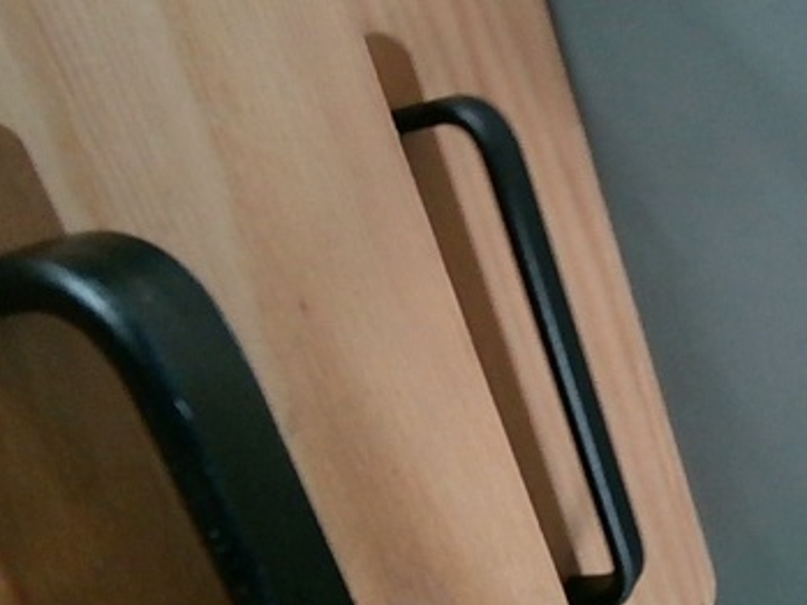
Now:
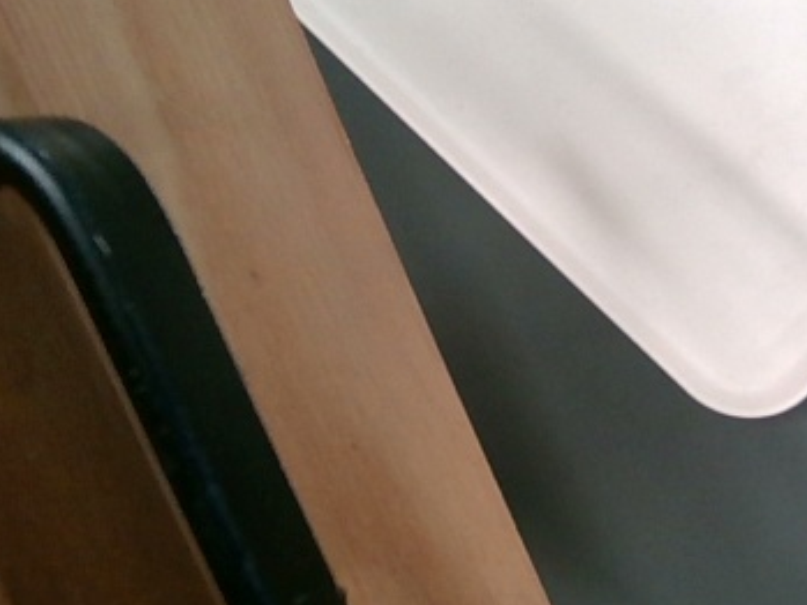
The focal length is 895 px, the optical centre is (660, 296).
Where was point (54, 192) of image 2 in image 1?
moved
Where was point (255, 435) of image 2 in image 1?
on the gripper
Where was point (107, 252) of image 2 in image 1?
on the gripper
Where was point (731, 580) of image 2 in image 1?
out of view
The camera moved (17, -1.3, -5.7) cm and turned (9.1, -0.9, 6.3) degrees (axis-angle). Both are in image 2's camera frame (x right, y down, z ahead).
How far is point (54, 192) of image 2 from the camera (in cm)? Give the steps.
In image 1: it moved, so can't triangulate
Depth by eye ≈ 10.3 cm
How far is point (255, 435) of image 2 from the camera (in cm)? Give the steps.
In image 1: it moves with the camera, so can't triangulate
Depth by eye ≈ 11.3 cm
